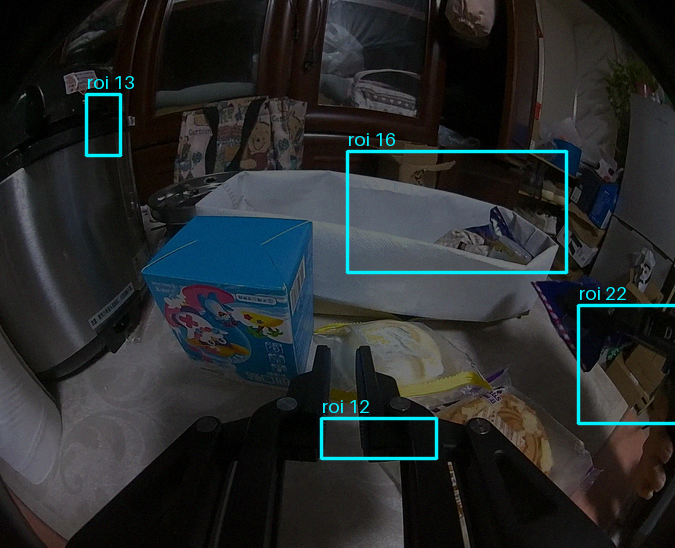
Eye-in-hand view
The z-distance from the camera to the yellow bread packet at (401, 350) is 153mm.
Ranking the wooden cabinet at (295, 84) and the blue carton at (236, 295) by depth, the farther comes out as the wooden cabinet.
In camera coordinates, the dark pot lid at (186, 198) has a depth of 342mm.
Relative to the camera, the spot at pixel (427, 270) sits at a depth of 167mm.
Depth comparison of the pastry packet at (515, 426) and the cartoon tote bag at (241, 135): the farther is the cartoon tote bag.
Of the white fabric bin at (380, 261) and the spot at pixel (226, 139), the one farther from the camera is the spot at pixel (226, 139).
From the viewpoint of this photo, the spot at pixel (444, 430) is 69mm away.
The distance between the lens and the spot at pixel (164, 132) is 412mm.
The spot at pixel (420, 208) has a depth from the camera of 283mm.
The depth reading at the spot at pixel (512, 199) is 724mm.
